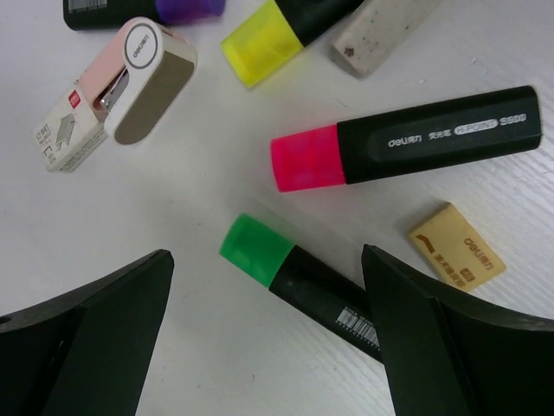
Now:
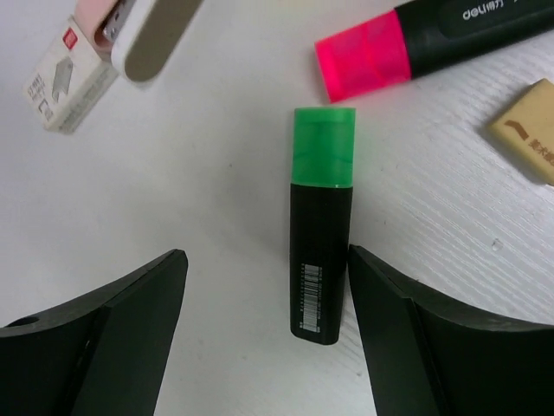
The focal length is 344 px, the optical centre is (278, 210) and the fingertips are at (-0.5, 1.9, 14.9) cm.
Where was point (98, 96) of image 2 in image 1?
[95, 146]
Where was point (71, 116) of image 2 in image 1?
[71, 161]
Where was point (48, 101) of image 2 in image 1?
[52, 148]
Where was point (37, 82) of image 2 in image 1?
[45, 130]
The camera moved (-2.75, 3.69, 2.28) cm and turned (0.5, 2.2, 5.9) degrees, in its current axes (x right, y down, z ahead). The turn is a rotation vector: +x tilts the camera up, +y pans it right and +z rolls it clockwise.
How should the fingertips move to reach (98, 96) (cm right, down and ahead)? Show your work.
Match in image 1: (95, 146)
Lens distortion: small
With the camera's turn undone = (95, 146) rotated by (-0.5, -2.2, -5.9) degrees = (72, 168)
Parallax in y = 168 - 96 = 72 px
Pixels from centre = 168 - 210 = -42 px
Depth = (focal length * move down - pixels from centre * move ahead) / parallax = (344 * 3.69 - (-42) * 2.28) / 72 = (1269.36 - (-95.76)) / 72 = 1365.12 / 72 = 19.0 cm
Right of the camera ≈ -10.1 cm
Down from the camera ≈ -6.4 cm
Offset = (right, down, depth) - fingertips = (-10.1, -6.4, 19.0) - (-0.5, 1.9, 14.9) = (-9.6, -8.3, 4.1) cm
Would the fingertips close on that exact spot? no
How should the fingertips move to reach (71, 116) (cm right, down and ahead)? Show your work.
Match in image 1: (71, 161)
Lens distortion: small
With the camera's turn undone = (71, 161) rotated by (-0.5, -2.2, -5.9) degrees = (49, 186)
Parallax in y = 186 - 116 = 70 px
Pixels from centre = 186 - 210 = -24 px
Depth = (focal length * move down - pixels from centre * move ahead) / parallax = (344 * 3.69 - (-24) * 2.28) / 70 = (1269.36 - (-54.72)) / 70 = 1324.08 / 70 = 18.9 cm
Right of the camera ≈ -11.6 cm
Down from the camera ≈ -5.2 cm
Offset = (right, down, depth) - fingertips = (-11.6, -5.2, 18.9) - (-0.5, 1.9, 14.9) = (-11.1, -7.1, 4.0) cm
Would the fingertips close on that exact spot? no
